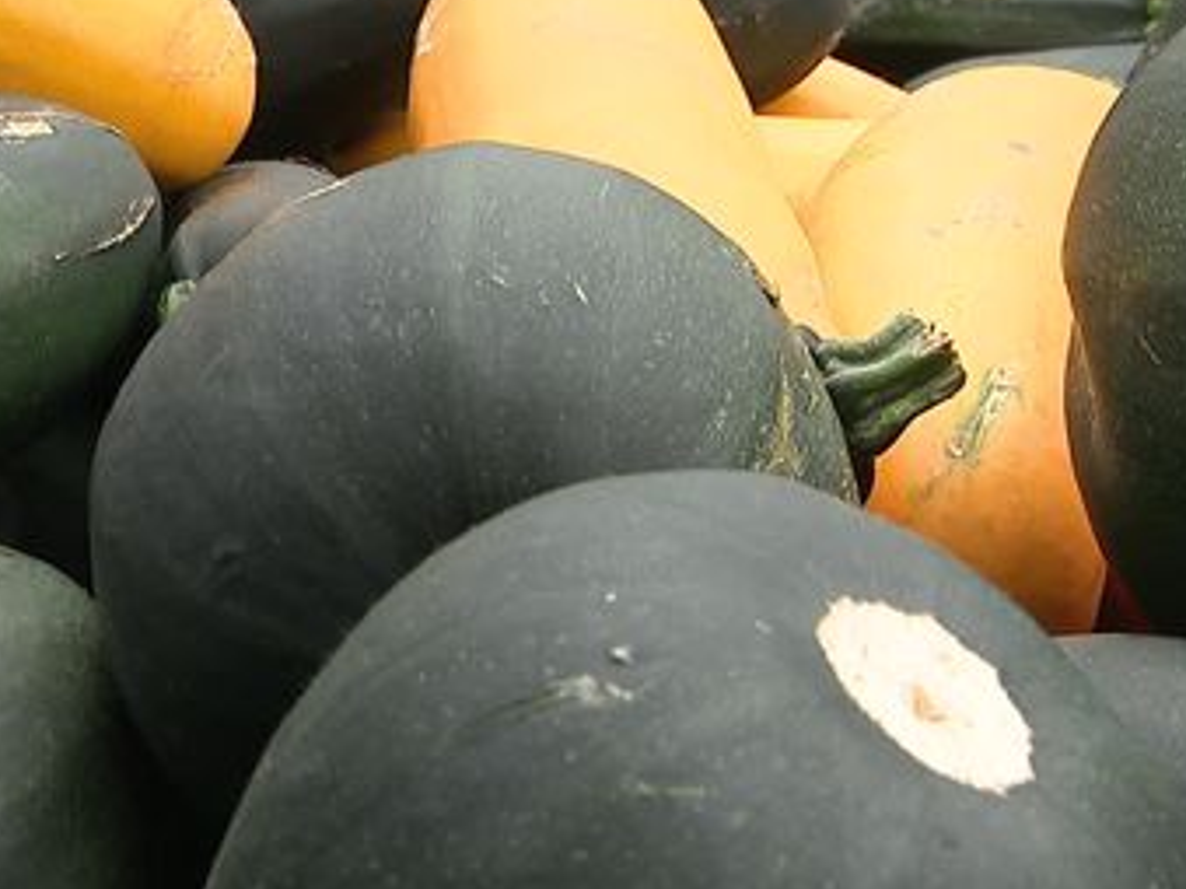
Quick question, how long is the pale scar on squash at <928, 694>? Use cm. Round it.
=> About 4 cm.
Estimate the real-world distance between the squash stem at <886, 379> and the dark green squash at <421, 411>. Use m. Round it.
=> Looks like 0.14 m.
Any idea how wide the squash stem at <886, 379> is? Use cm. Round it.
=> The squash stem at <886, 379>: about 2 cm.
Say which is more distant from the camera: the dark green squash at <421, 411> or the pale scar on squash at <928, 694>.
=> I'd go with the dark green squash.
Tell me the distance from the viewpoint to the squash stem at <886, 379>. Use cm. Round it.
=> Maybe 78 cm.
